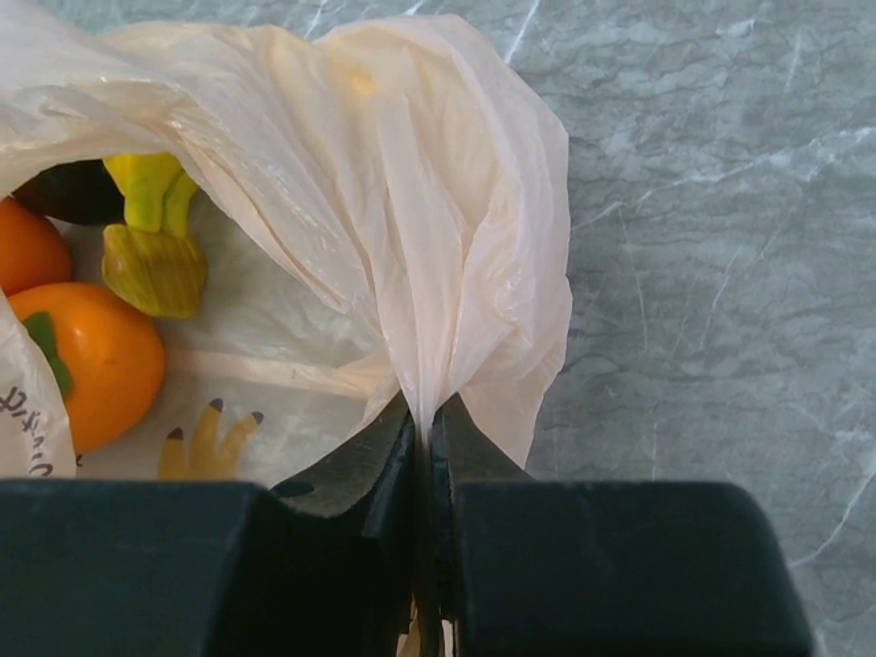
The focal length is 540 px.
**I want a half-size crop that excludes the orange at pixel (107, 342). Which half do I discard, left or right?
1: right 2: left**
2

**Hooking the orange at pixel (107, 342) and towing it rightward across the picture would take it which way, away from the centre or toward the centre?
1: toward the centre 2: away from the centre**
1

